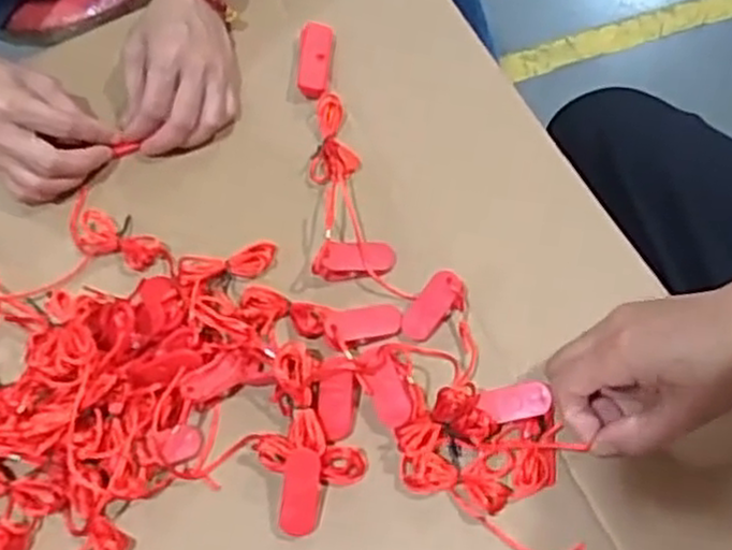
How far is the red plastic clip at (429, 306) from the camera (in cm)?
49.1
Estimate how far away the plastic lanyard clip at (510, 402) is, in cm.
46.0
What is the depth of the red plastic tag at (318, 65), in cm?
57.0
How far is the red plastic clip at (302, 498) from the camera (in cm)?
44.7
